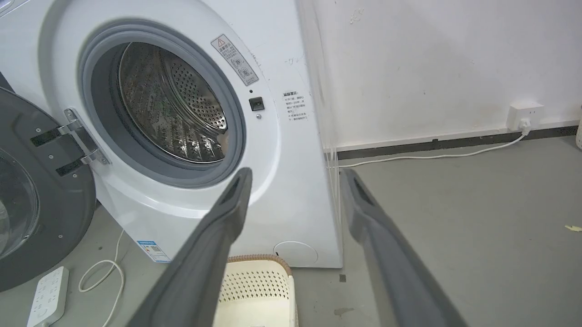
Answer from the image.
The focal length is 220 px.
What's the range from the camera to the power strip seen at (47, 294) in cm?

About 70.8 cm.

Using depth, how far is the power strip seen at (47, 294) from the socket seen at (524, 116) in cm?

I get 178.2 cm.

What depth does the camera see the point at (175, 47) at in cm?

It's 33.9 cm away.

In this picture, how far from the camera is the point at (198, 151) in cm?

The depth is 68.0 cm.

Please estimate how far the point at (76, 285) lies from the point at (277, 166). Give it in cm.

Approximately 92.9 cm.

